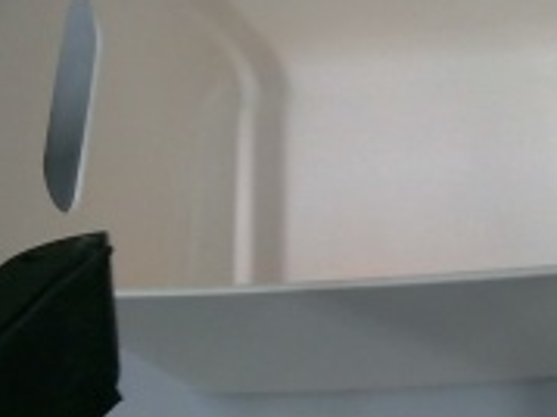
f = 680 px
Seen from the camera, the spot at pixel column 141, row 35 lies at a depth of 28.2 cm.
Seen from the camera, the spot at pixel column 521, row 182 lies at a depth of 30.6 cm.
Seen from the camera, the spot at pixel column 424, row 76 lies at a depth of 33.5 cm.
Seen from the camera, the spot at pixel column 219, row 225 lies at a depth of 31.7 cm.
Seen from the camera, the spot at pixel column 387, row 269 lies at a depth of 30.0 cm.
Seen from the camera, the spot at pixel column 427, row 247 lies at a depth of 30.0 cm.
